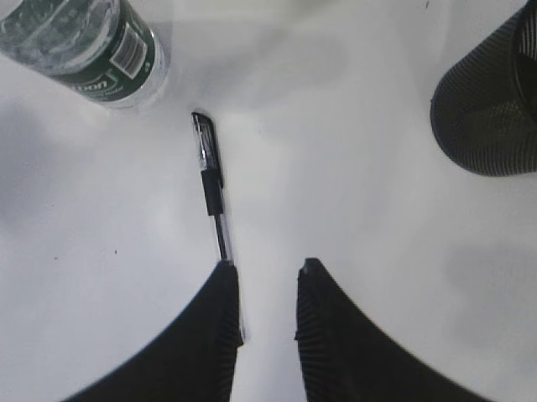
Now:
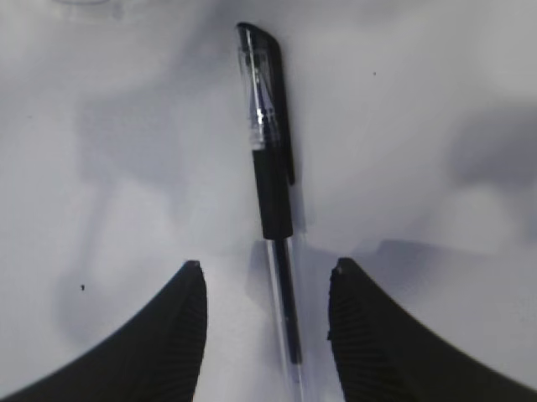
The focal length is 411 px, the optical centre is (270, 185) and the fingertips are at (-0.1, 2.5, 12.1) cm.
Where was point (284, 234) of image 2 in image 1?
[218, 212]
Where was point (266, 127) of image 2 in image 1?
[207, 159]
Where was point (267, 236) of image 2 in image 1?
[210, 214]
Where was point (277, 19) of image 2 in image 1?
[211, 110]
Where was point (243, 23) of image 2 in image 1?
[194, 112]
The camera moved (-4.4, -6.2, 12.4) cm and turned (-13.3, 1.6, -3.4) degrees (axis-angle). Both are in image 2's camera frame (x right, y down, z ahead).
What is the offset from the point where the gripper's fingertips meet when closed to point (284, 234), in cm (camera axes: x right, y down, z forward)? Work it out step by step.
In image 1: (218, 212)
Lens distortion: small
With the camera's turn undone = (218, 212) rotated by (13.3, -1.6, 3.4) degrees = (207, 112)
Shift in y = 112 - 234 = -122 px
Pixels from centre = 112 - 185 = -73 px
Depth = (focal length × move down - pixels from centre × move ahead) / shift = (411 × (-6.2) - (-73) × 12.4) / (-122) = (-2548.2 - (-905.2)) / (-122) = -1643 / (-122) = 13.5 cm
Right of the camera = (x - centre x) × depth / focal length = (284 - 270) × 13.5 / 411 = 0.5 cm
Down from the camera = (y - centre y) × depth / focal length = (234 - 185) × 13.5 / 411 = 1.6 cm
Offset = (right, down, depth) - fingertips = (0.5, 1.6, 13.5) - (-0.1, 2.5, 12.1) = (0.6, -0.9, 1.4) cm
Is that point where the fingertips would close? no
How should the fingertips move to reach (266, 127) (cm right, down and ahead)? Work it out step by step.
In image 1: (207, 159)
Lens distortion: small
With the camera's turn undone = (207, 159) rotated by (13.3, -1.6, 3.4) degrees = (197, 55)
Shift in y = 55 - 127 = -72 px
Pixels from centre = 55 - 185 = -130 px
Depth = (focal length × move down - pixels from centre × move ahead) / shift = (411 × (-6.2) - (-130) × 12.4) / (-72) = (-2548.2 - (-1612)) / (-72) = -936.2 / (-72) = 13.0 cm
Right of the camera = (x - centre x) × depth / focal length = (266 - 270) × 13.0 / 411 = -0.1 cm
Down from the camera = (y - centre y) × depth / focal length = (127 - 185) × 13.0 / 411 = -1.8 cm
Offset = (right, down, depth) - fingertips = (-0.1, -1.8, 13.0) - (-0.1, 2.5, 12.1) = (0.0, -4.3, 0.9) cm
Is that point where the fingertips would close? no
